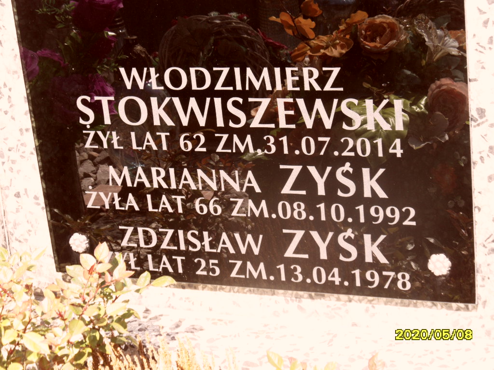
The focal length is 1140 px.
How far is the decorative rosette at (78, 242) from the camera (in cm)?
146.5
